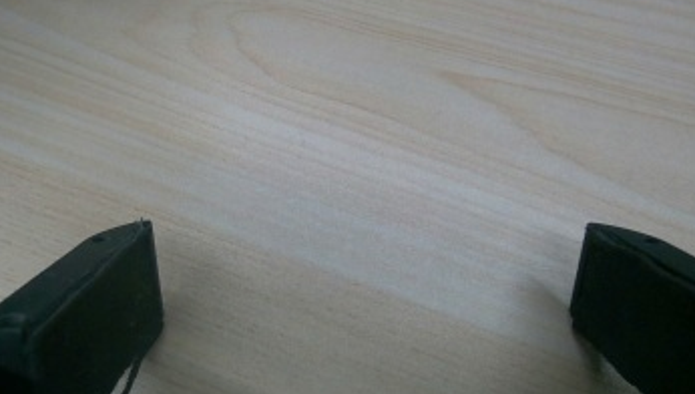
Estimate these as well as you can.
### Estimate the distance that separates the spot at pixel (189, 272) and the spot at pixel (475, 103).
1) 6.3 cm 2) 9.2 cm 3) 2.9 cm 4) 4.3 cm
2)

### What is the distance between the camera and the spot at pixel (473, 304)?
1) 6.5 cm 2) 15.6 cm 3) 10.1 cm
3)

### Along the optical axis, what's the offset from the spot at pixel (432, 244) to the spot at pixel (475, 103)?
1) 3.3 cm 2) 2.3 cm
2)

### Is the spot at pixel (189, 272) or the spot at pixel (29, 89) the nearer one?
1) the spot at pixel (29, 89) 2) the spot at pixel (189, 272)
2)

